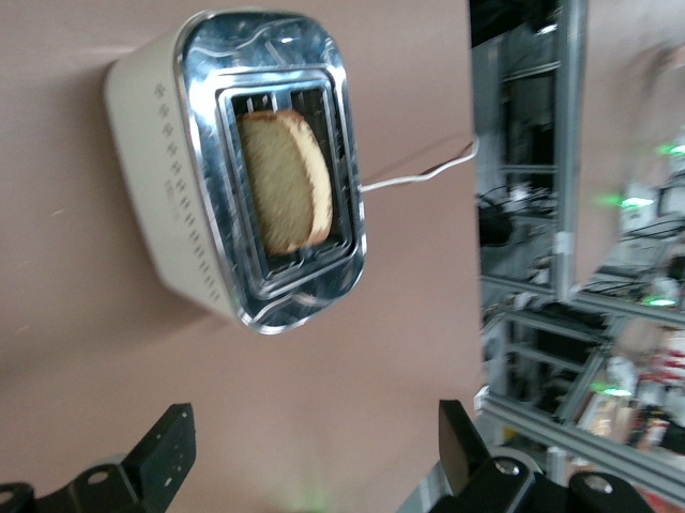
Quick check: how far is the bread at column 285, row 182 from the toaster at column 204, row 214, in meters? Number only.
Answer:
0.061
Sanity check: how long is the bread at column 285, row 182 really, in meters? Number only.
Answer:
0.099
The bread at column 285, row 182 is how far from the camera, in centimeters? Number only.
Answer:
29.9
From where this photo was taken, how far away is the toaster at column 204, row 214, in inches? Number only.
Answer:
11.5
